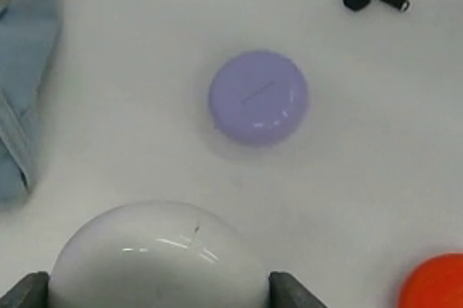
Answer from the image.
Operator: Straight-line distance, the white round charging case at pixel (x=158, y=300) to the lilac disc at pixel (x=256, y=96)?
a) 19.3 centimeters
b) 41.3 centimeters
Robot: a)
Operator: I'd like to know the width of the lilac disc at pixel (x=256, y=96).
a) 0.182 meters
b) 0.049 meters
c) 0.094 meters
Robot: b)
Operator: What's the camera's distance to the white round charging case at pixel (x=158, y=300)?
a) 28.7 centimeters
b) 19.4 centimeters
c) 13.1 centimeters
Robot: c)
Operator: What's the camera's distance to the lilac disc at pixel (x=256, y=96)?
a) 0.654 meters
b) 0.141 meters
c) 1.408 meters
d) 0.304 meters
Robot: d)
